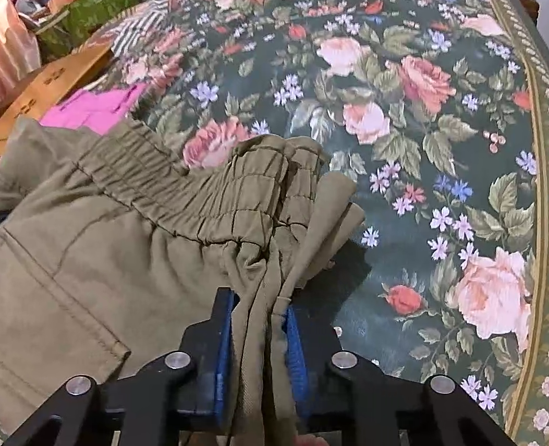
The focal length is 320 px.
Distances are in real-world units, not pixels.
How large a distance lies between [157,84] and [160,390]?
12.13 inches

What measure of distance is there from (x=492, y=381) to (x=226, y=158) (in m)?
0.22

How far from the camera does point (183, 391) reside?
0.07 m

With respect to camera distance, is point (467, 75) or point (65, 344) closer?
point (65, 344)

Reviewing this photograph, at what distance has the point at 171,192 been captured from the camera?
19.8 cm

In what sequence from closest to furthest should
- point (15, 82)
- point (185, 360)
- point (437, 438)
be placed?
point (437, 438) < point (185, 360) < point (15, 82)

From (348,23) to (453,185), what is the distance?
175 mm

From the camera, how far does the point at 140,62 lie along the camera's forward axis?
45.5 cm

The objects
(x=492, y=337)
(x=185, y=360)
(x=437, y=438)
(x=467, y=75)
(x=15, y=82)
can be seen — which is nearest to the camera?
(x=437, y=438)

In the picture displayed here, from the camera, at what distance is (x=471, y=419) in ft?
0.17

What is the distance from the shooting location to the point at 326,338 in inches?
3.50

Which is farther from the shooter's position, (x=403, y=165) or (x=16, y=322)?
(x=403, y=165)

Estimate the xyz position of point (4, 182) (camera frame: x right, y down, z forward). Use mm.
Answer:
(-233, -35, 206)

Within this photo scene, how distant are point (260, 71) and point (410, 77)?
0.391ft

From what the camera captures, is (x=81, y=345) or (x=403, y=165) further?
(x=403, y=165)

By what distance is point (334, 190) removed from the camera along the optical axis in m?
0.14

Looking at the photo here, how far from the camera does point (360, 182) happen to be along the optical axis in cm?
19.4

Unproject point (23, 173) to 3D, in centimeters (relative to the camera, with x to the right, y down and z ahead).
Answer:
(-21.1, -4.2, 20.9)

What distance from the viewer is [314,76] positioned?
0.739ft

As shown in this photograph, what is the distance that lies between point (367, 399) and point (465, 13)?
38.4 centimetres

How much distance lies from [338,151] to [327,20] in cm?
14.8

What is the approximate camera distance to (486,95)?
20.0 cm

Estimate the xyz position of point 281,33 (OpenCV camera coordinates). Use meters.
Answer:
(0.008, -0.168, 0.251)
